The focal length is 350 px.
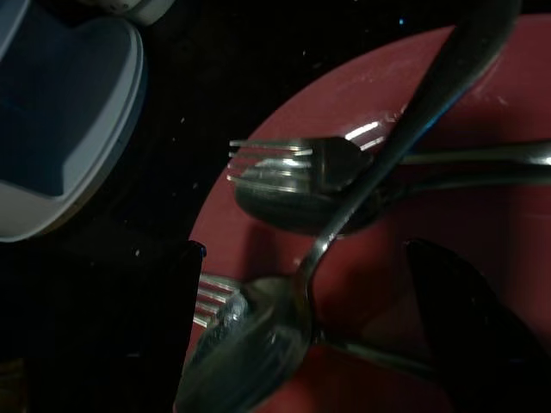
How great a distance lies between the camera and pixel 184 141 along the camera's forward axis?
23.7cm

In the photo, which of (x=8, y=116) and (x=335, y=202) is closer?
(x=335, y=202)

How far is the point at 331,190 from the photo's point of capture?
0.407 feet

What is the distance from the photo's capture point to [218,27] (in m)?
0.265

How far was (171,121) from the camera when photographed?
0.832ft

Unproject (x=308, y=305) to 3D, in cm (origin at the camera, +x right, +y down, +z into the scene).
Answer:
(1.1, 3.5, 12.1)

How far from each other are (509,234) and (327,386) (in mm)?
76

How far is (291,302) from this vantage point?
11.5cm

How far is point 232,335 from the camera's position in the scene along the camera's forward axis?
0.116 m

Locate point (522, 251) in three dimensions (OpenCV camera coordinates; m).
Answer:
(0.073, 0.014, 0.103)

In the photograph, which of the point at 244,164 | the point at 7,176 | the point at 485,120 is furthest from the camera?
the point at 7,176

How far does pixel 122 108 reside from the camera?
0.272m

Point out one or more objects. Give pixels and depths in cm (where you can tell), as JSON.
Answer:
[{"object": "spoon", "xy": [250, 345]}, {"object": "fork", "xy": [293, 164], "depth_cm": 13.9}]

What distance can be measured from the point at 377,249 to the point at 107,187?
0.220 meters

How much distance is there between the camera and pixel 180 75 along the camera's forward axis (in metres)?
0.270

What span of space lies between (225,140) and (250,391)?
145 mm

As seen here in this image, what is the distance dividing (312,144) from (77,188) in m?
0.213

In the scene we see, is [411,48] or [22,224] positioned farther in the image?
[22,224]
